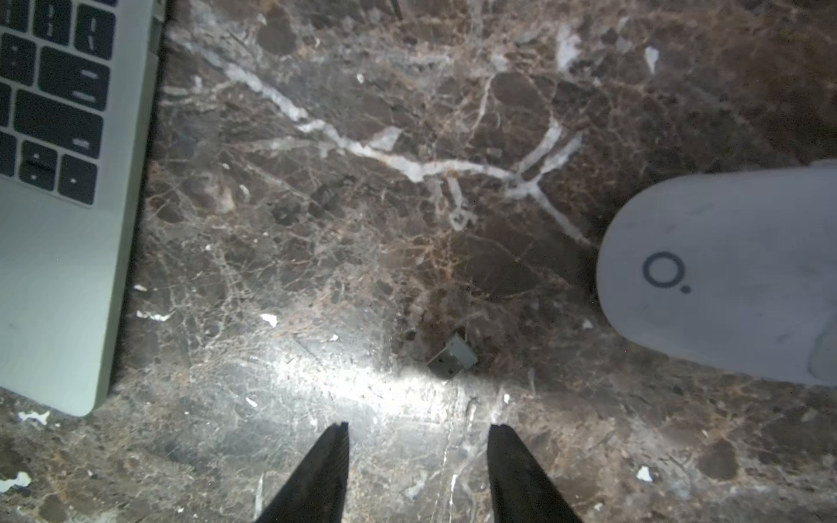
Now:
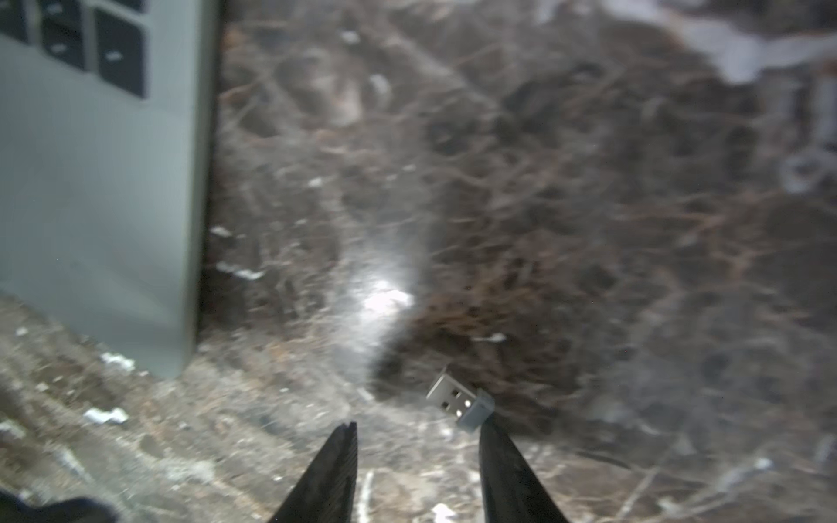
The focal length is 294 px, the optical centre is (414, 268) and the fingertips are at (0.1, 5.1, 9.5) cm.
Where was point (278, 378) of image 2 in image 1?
[181, 403]
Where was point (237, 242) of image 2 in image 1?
[152, 294]
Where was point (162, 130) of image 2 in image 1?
[100, 223]
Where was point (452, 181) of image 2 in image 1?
[291, 240]
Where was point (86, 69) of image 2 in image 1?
[52, 190]
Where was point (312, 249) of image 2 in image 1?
[206, 293]
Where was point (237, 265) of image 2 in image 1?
[151, 312]
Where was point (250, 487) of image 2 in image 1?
out of view
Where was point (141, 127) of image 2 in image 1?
[84, 224]
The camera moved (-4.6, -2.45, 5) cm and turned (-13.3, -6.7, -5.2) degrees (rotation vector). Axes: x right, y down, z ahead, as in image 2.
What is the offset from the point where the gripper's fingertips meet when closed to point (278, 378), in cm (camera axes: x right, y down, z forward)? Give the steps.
Match in image 1: (181, 403)
Lens distortion: small
With the camera's turn undone = (181, 403) rotated by (13.3, 6.7, 5.2) degrees = (238, 303)
Shift in y = 303 - 378 = -75 px
Pixels from centre = 303 - 268 = 35 px
Depth = (focal length * move down - pixels from centre * move ahead) / shift = (294 * (-2.45) - 35 * 5) / (-75) = (-720.3 - 175) / (-75) = -895.3 / (-75) = 11.9 cm
Right of the camera: about -5.5 cm
Down from the camera: about 4.2 cm
Offset = (right, down, depth) - fingertips = (-5.5, 4.2, 11.9) - (0.1, 5.1, 9.5) = (-5.6, -0.9, 2.4) cm
Between the fingers? no
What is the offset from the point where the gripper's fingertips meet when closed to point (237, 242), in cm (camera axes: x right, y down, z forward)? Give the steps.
Match in image 1: (152, 294)
Lens distortion: small, but non-square pixels can throw off triangulation
Depth: about 9.9 cm
Right of the camera = (x - centre x) * depth / focal length = (237 - 414) * 9.9 / 294 = -6.0 cm
Down from the camera = (y - centre y) * depth / focal length = (242 - 268) * 9.9 / 294 = -0.9 cm
Offset = (right, down, depth) - fingertips = (-6.0, -0.9, 9.9) - (0.1, 5.1, 9.5) = (-6.1, -6.0, 0.4) cm
Between the fingers? no
